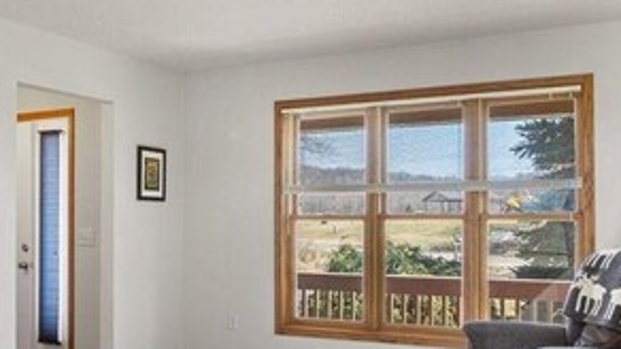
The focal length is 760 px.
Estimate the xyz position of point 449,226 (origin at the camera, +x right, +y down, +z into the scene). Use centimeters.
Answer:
(90, 34, 499)

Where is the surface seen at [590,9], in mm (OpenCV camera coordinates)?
(1520, -893, 4277)

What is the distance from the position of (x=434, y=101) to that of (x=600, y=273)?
64.6 inches

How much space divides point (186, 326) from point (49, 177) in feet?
5.08

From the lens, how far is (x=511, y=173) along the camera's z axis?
479 cm

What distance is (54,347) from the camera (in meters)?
5.63

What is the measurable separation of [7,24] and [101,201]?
56.2 inches

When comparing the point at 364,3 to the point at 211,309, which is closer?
the point at 364,3

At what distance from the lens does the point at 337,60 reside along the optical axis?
17.3 feet

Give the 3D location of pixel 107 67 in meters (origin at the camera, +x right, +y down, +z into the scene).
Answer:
(-1.35, -0.71, 5.03)

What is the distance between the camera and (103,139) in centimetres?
515

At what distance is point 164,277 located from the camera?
18.3 ft

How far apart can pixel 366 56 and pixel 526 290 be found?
1.85m

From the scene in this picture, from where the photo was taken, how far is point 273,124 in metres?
5.48

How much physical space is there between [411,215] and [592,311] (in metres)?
1.56

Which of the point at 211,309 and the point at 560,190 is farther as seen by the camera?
the point at 211,309

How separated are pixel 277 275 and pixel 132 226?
1083mm

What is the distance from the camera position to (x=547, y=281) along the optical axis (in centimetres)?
469

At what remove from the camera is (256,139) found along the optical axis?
5.54m

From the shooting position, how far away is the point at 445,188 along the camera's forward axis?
4.96 meters
